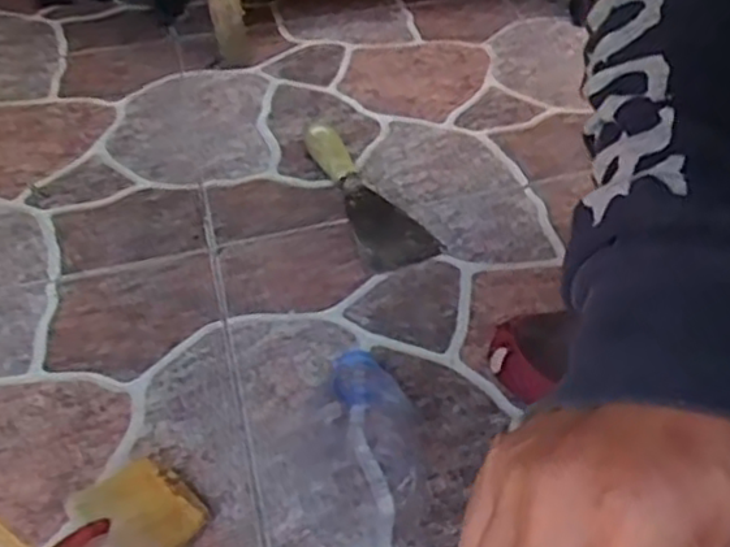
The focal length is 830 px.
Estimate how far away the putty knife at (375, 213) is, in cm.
72.1
